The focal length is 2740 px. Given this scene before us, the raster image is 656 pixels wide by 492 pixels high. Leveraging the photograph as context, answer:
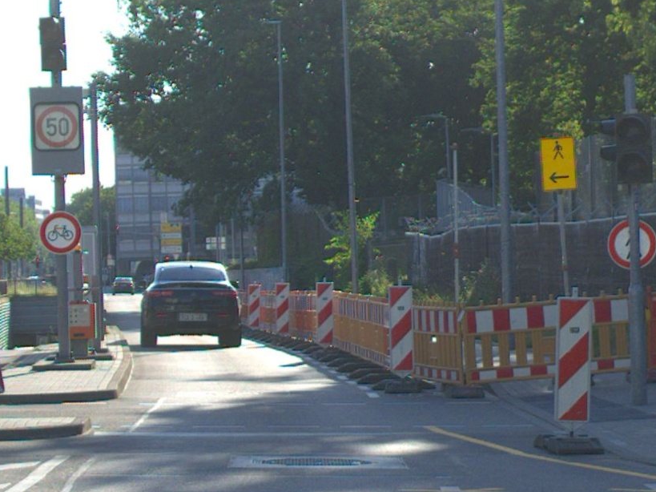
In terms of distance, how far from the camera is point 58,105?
125ft

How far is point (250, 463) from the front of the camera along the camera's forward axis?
21795 millimetres

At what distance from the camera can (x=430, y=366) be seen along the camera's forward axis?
109 feet

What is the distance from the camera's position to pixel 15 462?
21907mm

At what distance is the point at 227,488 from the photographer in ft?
64.1

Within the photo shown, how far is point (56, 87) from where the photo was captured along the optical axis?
125ft

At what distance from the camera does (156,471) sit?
20.8m

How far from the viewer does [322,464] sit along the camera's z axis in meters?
22.0

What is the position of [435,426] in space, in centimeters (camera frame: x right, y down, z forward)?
(106, 178, 2718)

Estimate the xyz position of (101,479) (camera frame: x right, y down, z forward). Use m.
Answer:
(-1.66, 1.70, 20.14)

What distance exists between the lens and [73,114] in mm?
38324

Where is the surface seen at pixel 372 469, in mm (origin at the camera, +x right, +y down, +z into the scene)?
(346, 1726, 21261)
